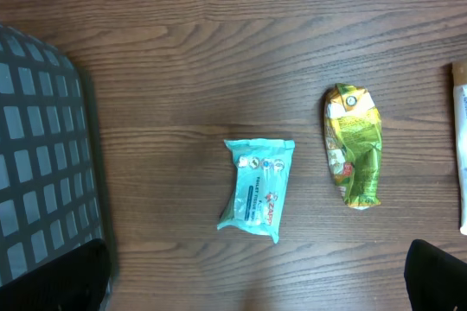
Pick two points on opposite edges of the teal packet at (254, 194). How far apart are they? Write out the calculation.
True size ≈ 12.5 cm
Edge pixels: (251, 233), (260, 139)
Size in pixels = √((260 - 251)² + (233 - 139)²) = 94 px
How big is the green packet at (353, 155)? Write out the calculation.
True size ≈ 13.0 cm
Edge pixels: (353, 85), (353, 207)
Size in pixels = 207 - 85 = 122 px
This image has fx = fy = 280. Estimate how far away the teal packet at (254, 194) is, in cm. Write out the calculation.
Distance from the camera = focal length · true size / size in pixels = 280 · 12.5 / 94 = 37.2 cm
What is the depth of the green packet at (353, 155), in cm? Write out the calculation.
Distance from the camera = focal length · true size / size in pixels = 280 · 13.0 / 122 = 29.8 cm
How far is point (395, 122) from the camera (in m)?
0.34
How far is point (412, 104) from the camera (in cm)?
33.4
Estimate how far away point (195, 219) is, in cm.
38.6
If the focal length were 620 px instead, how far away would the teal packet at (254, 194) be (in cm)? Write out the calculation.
Distance from the camera = focal length · true size / size in pixels = 620 · 12.5 / 94 = 82.4 cm
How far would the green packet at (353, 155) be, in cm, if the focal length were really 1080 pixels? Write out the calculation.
Distance from the camera = focal length · true size / size in pixels = 1080 · 13.0 / 122 = 115.1 cm
